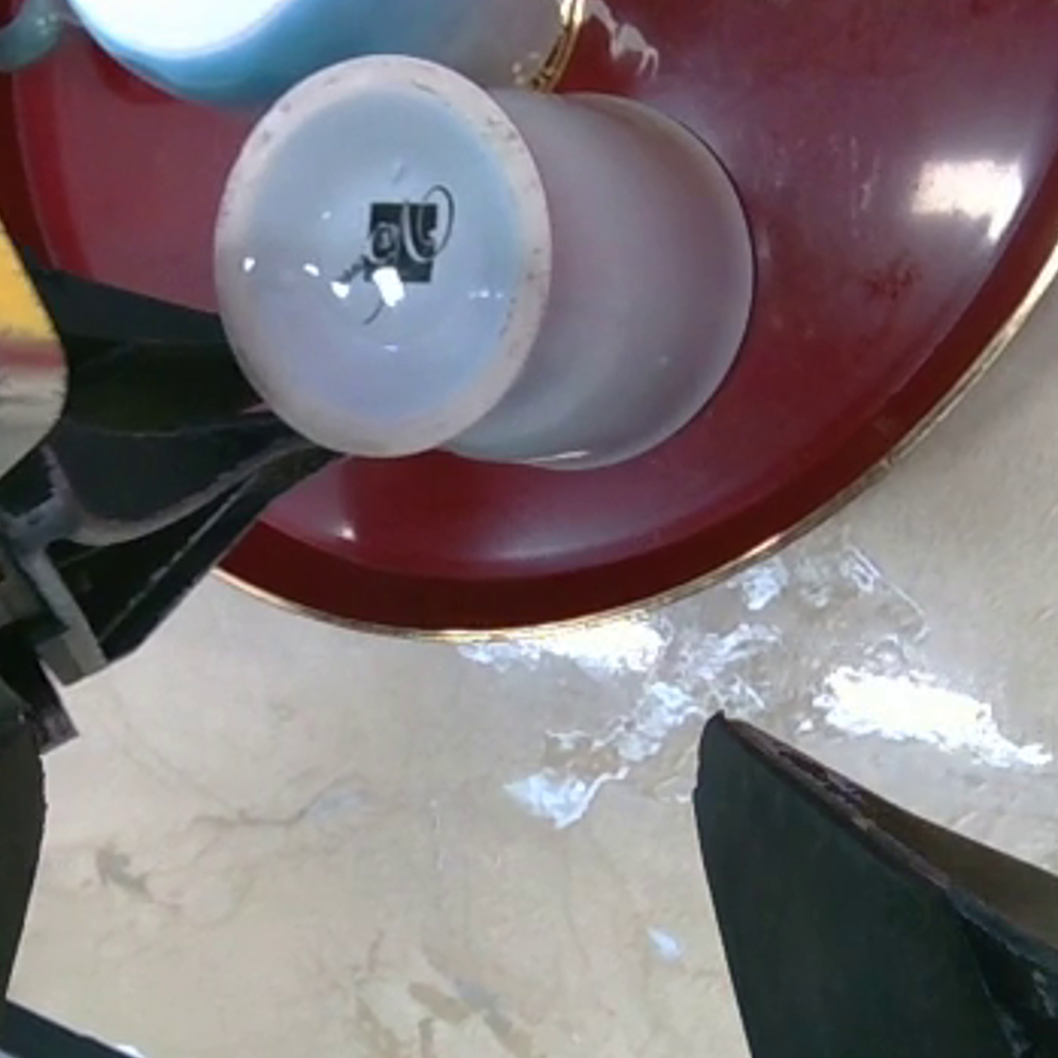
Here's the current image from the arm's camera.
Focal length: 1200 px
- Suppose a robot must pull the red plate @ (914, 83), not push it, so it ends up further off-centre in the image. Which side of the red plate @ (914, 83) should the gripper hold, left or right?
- Right
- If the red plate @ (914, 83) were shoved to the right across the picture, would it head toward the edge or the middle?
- The edge
